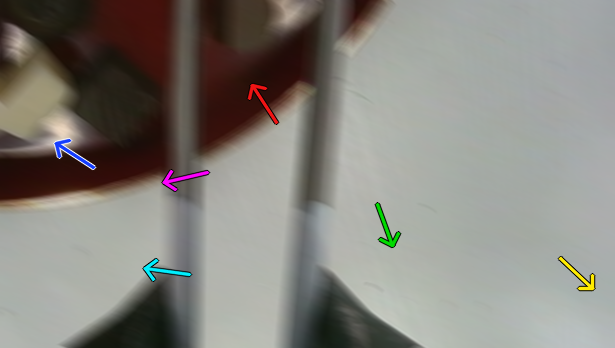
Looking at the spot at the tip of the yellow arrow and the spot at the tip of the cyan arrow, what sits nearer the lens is the spot at the tip of the cyan arrow.
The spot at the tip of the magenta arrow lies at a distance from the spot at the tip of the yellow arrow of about 0.24 m.
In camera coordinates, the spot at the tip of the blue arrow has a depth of 0.20 m.
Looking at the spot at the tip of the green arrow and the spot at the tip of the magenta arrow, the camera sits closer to the spot at the tip of the magenta arrow.
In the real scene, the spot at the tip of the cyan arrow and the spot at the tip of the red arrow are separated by 0.09 m, point to point.
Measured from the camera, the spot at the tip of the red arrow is 0.21 m away.
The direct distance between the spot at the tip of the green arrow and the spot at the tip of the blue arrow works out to 0.16 m.
